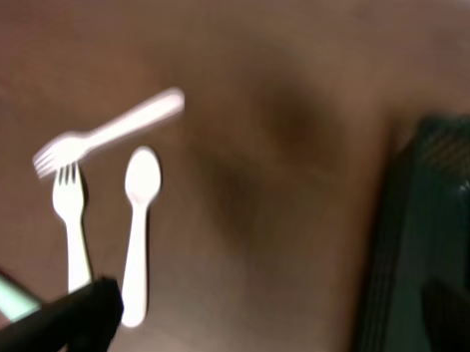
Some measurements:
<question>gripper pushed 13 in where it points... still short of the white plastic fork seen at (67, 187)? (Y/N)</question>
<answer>N</answer>
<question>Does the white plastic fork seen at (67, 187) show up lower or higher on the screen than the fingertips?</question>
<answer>The white plastic fork seen at (67, 187) is higher in the photo.</answer>
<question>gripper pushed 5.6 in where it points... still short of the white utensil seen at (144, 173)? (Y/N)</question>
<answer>Y</answer>
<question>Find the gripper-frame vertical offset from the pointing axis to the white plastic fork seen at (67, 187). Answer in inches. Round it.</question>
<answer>For the arm to point straight at the white plastic fork seen at (67, 187), its up/down shift in gripper coordinates is 3 in down.</answer>
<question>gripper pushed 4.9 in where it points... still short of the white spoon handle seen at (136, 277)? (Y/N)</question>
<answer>Y</answer>
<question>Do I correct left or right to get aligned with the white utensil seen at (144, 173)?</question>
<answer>Left for the white utensil seen at (144, 173).</answer>
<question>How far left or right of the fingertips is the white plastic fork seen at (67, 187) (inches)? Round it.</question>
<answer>Roughly 8 in to the left for the white plastic fork seen at (67, 187).</answer>
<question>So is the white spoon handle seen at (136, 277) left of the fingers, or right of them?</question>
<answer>Going by the photo, left.</answer>
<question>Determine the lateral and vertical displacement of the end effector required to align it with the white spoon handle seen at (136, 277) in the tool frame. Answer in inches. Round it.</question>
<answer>The sideways and vertical offset from the gripper's axis to the white spoon handle seen at (136, 277) is 5 in to the left and 5 in down.</answer>
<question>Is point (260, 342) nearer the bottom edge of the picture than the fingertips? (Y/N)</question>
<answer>Y.</answer>
